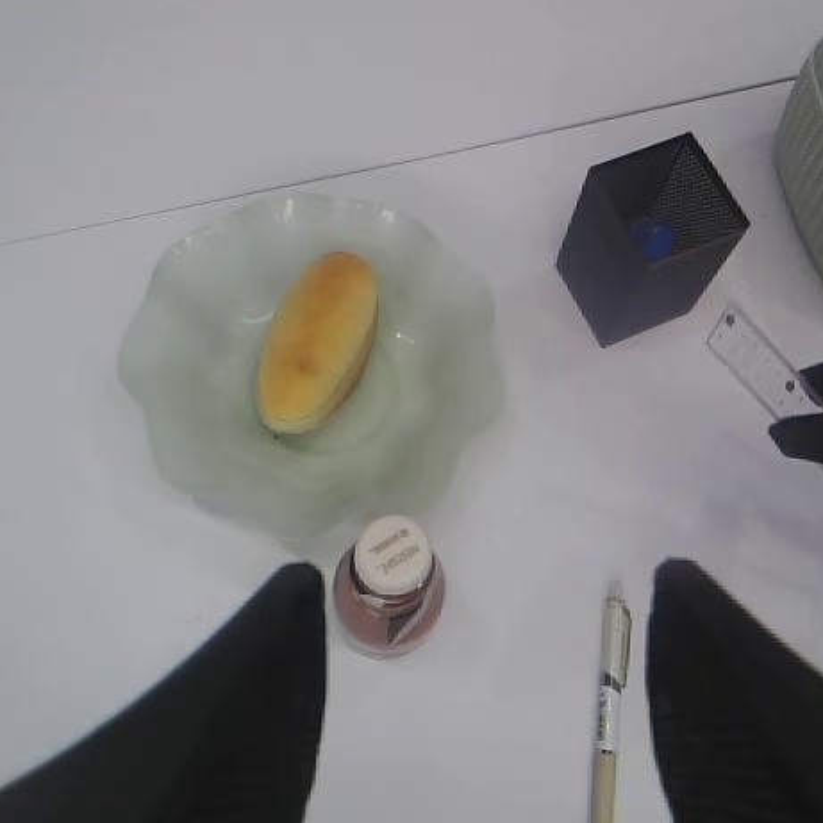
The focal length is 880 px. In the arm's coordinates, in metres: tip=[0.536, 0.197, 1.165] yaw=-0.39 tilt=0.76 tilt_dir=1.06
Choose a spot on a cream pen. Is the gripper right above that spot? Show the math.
Cream pen: at (611, 709)
Where the gripper would land: (394, 720)
Gap right in the image ≈ 0.121 m
Gap up in the image ≈ 0.006 m
Image right, in the arm's axes = (cos(yaw), sin(yaw)) = (cos(-0.39), sin(-0.39)) = (0.925, -0.380)
Image up, in the arm's axes = (-sin(yaw), cos(yaw)) = (0.380, 0.925)
Move = gap right × image right + gap up × image up = 0.121 × (0.925, -0.380) + 0.006 × (0.380, 0.925) = (0.114, -0.040) m
Target = tip + move = (0.536, 0.197) + (0.114, -0.040) = (0.650, 0.157) m
Distance to move = √(0.114² + (-0.040)²) = 0.121 m
Lined up (within 0.02 m)? 0.121 ≥ 0.02, so no
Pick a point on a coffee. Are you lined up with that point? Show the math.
Coffee: at (390, 584)
Where the gripper would land: (394, 720)
Gap right in the image ≈ -0.009 m
Gap up in the image ≈ 0.046 m
Image right, in the arm's axes = (cos(yaw), sin(yaw)) = (cos(-0.39), sin(-0.39)) = (0.925, -0.380)
Image up, in the arm's axes = (-sin(yaw), cos(yaw)) = (0.380, 0.925)
Move = gap right × image right + gap up × image up = -0.009 × (0.925, -0.380) + 0.046 × (0.380, 0.925) = (0.009, 0.046) m
Target = tip + move = (0.536, 0.197) + (0.009, 0.046) = (0.545, 0.243) m
Distance to move = √(0.009² + 0.046²) = 0.047 m
Lined up (within 0.02 m)? 0.047 ≥ 0.02, so no
